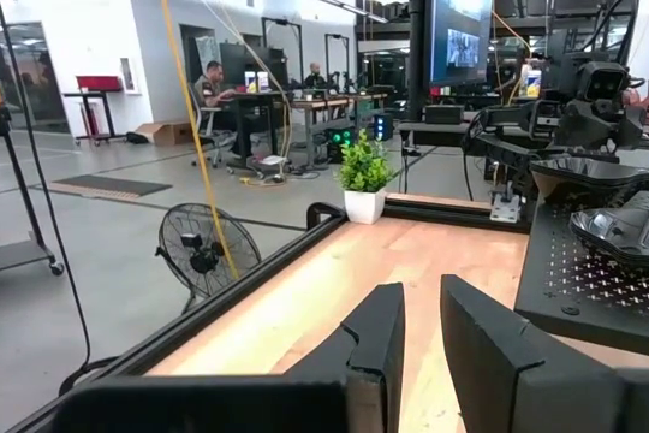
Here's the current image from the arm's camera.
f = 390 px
> Distance, please: fingertips to the small glossy black angular dish at (x=579, y=182). I need it in centimeters.
Approx. 33 cm.
